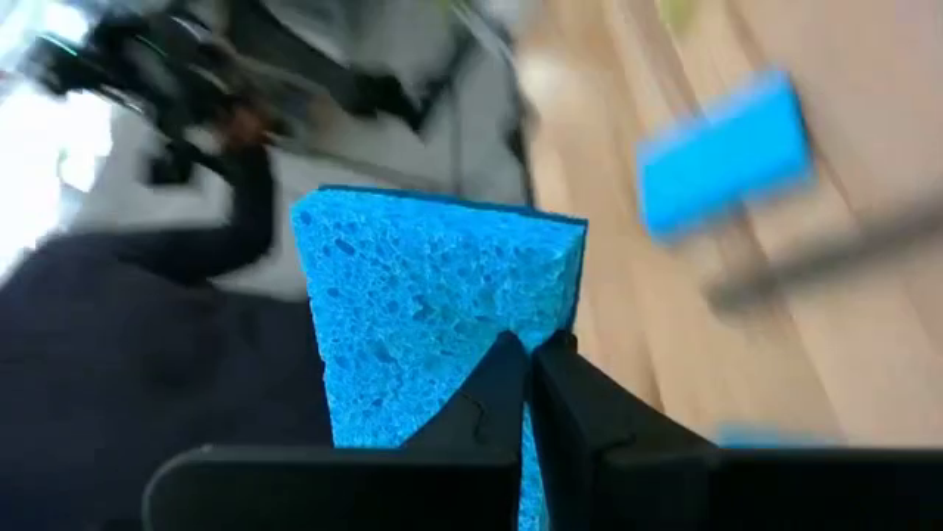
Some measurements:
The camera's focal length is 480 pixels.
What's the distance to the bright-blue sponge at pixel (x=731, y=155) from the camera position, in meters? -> Its depth is about 0.278 m.
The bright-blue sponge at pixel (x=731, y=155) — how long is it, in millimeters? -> 103 mm or so.
